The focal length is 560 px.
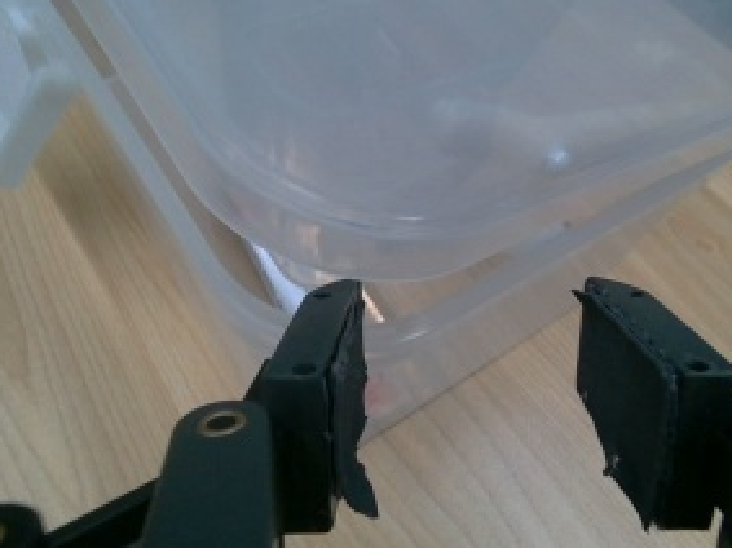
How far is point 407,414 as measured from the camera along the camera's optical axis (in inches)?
8.37

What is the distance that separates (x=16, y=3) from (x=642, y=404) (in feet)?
0.611

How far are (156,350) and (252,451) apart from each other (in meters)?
0.169

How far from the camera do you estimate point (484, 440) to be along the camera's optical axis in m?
0.211

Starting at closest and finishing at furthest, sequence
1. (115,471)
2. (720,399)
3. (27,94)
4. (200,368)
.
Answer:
(720,399)
(27,94)
(115,471)
(200,368)

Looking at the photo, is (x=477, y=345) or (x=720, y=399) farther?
(x=477, y=345)

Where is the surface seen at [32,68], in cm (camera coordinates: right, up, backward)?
(-9.2, 5.7, -16.7)

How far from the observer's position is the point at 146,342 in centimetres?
22.0

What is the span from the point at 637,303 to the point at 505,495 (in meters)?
0.138

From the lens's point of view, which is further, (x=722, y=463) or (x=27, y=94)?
(x=27, y=94)

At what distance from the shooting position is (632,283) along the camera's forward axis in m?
0.260

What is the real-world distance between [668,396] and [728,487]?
0.044 feet

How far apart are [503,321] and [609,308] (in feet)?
0.454

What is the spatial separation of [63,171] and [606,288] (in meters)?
0.245

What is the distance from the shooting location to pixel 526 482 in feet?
0.667

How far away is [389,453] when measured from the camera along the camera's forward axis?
205 mm

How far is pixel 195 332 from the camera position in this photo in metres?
0.224

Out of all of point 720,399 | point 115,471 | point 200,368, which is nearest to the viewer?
point 720,399

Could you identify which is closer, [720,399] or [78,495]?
[720,399]

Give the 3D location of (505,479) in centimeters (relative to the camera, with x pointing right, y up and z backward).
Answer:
(5.2, -7.7, -20.3)

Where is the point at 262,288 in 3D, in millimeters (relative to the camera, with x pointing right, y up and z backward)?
(-42, -6, -236)

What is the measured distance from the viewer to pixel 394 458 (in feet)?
0.669

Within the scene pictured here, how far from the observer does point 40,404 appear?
8.03 inches
